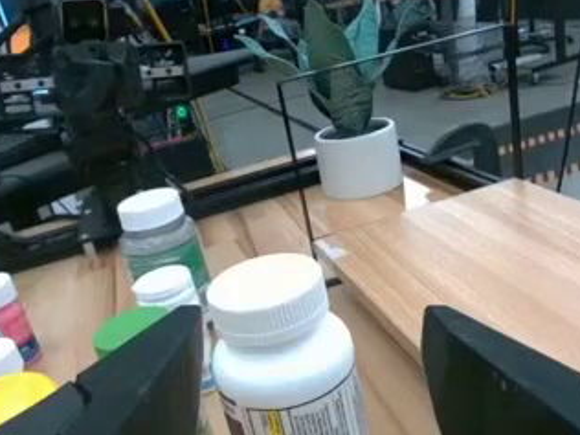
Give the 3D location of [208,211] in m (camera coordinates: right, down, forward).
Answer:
(-0.105, -0.007, 0.755)

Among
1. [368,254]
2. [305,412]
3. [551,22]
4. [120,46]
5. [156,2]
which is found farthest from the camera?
[551,22]

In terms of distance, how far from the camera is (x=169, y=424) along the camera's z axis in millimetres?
80

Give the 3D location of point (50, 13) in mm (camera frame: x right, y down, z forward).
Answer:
(-231, -196, 559)

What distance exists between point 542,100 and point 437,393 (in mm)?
4032

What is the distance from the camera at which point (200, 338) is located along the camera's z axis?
0.10 m

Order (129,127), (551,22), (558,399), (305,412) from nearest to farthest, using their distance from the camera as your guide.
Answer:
1. (558,399)
2. (305,412)
3. (129,127)
4. (551,22)

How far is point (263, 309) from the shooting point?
0.24 metres

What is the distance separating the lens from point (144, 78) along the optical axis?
22.32 inches

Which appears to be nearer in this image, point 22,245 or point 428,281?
point 428,281

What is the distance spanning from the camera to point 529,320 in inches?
13.27

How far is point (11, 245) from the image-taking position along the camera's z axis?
703mm

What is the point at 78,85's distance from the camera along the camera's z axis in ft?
1.70

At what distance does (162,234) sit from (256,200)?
32.0 centimetres

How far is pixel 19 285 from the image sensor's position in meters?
0.66

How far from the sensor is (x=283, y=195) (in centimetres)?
76.1

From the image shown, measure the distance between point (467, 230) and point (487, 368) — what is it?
0.40 m

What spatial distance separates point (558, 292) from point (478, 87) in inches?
165.75

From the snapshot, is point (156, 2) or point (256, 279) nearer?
point (256, 279)

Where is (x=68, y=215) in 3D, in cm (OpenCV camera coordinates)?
(-32.3, -0.2, 84.8)

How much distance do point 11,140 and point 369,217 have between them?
0.73 meters

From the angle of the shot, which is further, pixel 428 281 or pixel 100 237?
pixel 100 237

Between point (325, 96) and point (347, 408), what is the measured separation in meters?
0.47
